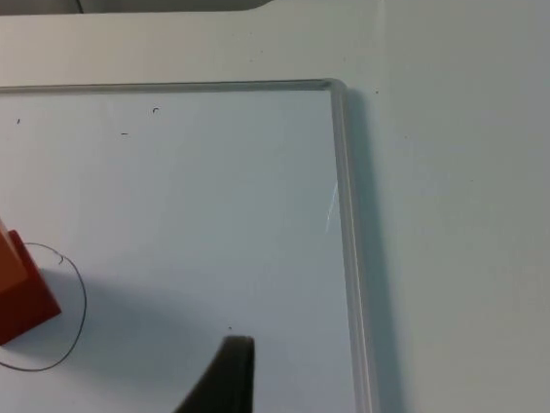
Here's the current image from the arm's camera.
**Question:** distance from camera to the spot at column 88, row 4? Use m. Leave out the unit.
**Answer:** 0.798

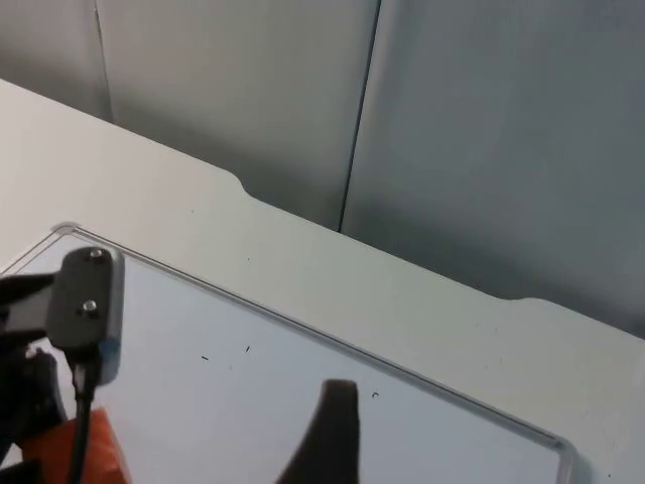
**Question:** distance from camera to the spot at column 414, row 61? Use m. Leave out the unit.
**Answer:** 0.641

